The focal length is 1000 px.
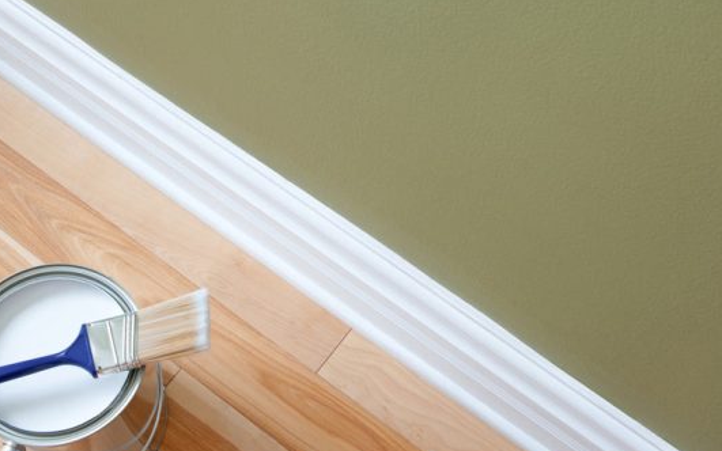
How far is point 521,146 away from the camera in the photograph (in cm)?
84

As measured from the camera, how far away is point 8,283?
3.38ft

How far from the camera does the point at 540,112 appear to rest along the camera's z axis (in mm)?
789

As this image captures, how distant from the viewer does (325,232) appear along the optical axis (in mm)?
1162

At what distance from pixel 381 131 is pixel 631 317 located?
0.29 metres

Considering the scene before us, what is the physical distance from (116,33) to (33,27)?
0.52 ft

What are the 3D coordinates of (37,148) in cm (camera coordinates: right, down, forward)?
(-43, -10, 132)

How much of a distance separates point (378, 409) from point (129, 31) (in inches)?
20.9

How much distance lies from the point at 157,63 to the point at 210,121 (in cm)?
9

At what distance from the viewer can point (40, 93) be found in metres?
1.34

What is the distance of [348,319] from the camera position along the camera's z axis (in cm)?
124

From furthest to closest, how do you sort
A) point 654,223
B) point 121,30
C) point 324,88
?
point 121,30
point 324,88
point 654,223

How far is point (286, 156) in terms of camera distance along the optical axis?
3.70ft

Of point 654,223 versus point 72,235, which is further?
point 72,235

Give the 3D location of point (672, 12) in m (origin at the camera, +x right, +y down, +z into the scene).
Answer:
(0.20, -0.14, 0.64)

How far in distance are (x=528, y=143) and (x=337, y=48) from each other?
19cm

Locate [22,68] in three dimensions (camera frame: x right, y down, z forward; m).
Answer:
(-0.46, -0.21, 1.34)

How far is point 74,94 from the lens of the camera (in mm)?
1297

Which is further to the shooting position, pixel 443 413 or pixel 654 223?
pixel 443 413

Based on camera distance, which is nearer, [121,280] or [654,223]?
[654,223]

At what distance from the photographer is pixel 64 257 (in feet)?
4.12

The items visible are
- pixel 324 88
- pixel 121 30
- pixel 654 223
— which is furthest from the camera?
pixel 121 30

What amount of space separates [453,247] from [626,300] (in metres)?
0.20
